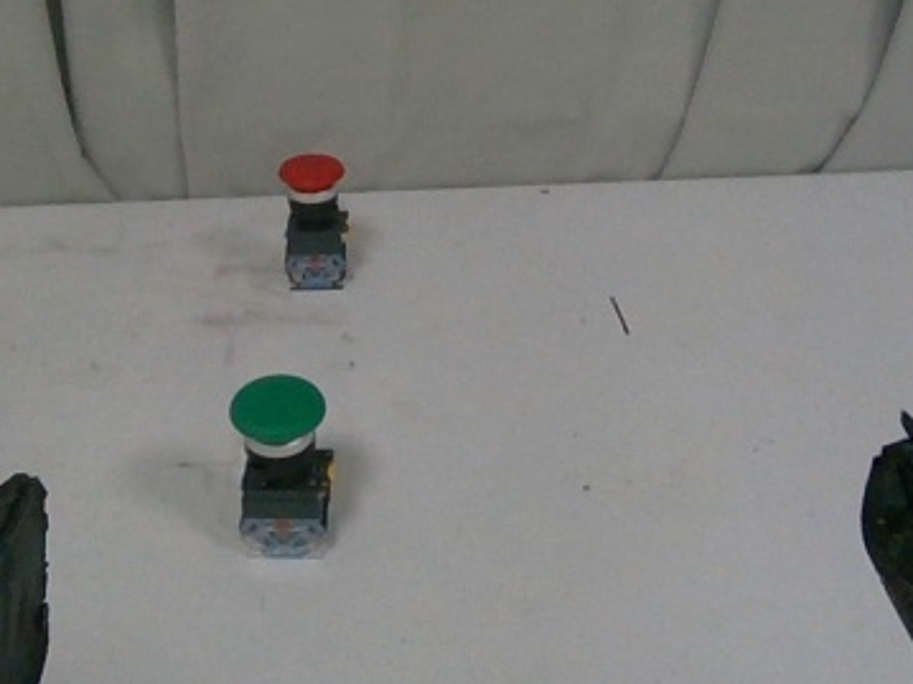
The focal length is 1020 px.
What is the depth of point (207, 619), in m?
0.408
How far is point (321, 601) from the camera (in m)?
0.413
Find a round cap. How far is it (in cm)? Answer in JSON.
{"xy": [275, 410], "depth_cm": 40.1}
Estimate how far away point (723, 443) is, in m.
0.487
